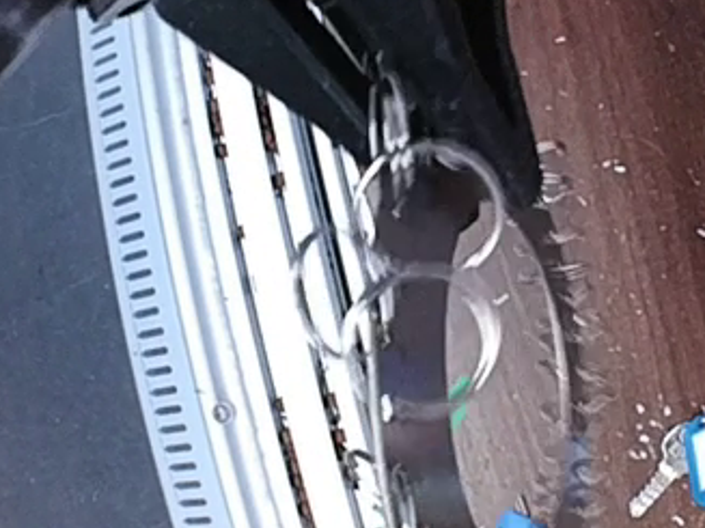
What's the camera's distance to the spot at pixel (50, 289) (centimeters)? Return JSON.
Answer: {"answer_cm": 42.7}
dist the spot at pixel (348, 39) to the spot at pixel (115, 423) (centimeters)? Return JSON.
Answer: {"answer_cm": 34.6}
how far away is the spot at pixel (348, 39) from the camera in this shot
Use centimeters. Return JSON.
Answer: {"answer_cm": 12.6}
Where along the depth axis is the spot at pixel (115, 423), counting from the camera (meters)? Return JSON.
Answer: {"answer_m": 0.413}
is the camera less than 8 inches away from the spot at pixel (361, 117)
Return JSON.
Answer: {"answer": true}
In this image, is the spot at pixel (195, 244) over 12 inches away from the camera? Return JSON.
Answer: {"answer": true}
